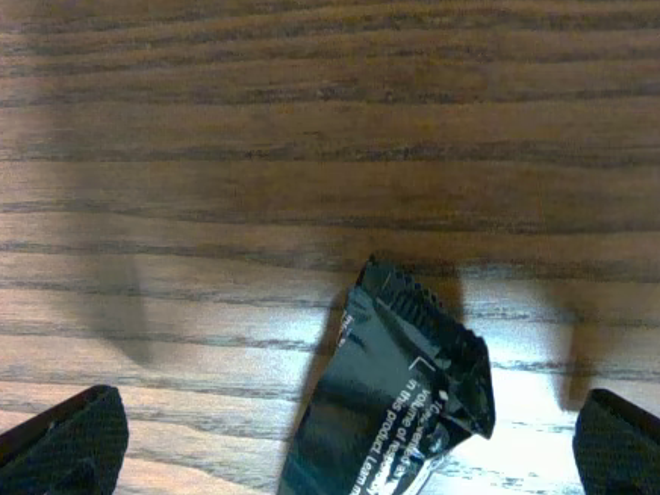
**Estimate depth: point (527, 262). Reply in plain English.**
Roughly 89 mm.

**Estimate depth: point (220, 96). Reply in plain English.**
Roughly 86 mm.

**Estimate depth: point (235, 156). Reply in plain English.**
Roughly 89 mm.

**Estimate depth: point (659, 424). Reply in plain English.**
Roughly 73 mm.

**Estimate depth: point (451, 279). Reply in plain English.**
Roughly 92 mm.

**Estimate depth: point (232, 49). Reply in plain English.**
Roughly 83 mm.

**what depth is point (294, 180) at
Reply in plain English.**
Looks like 89 mm.

